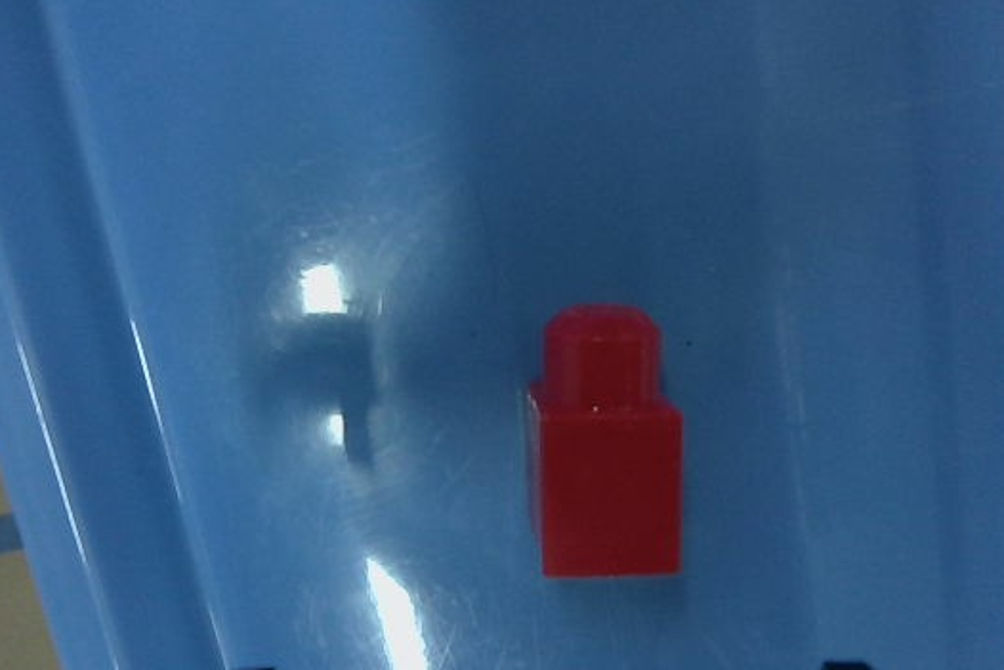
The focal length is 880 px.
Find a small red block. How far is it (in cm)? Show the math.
Pixel: (607, 451)
Endpoints: (603, 306), (614, 575)
Apparent size = √((614 - 603)² + (575 - 306)²) = 269 px
Physical size ≈ 6.1 cm
Depth = focal length × physical size / apparent size = 880 × 6.1 / 269 = 20.0 cm
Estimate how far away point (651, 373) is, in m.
0.200
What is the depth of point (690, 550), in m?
0.233
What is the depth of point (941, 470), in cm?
23.0
